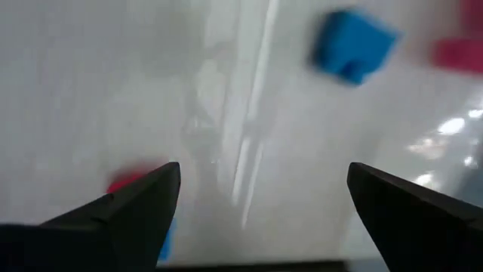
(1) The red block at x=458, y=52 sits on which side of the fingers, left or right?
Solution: Right for the red block at x=458, y=52.
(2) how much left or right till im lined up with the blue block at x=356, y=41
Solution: Probably 99 mm to the right.
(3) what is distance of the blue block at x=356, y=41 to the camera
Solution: Roughly 228 mm.
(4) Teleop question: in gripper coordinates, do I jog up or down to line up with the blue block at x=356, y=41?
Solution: Move up.
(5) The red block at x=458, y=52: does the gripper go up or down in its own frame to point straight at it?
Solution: Shift up.
